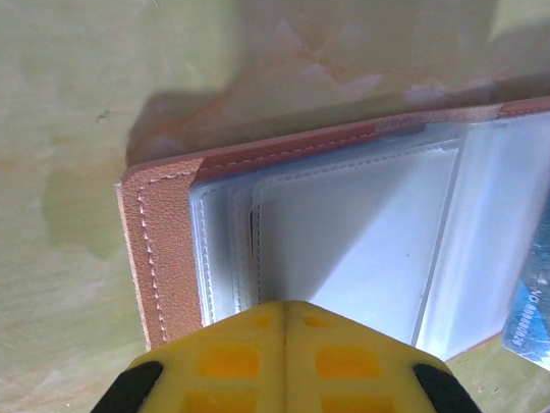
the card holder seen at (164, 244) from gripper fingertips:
34 mm
